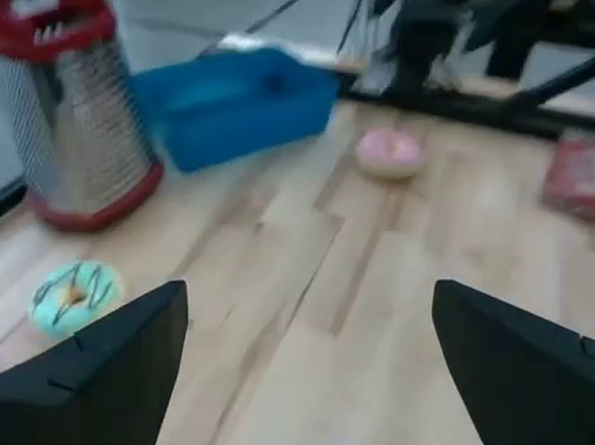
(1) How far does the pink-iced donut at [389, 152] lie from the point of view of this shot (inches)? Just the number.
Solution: 22.3
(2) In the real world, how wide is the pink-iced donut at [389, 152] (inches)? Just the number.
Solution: 3.3
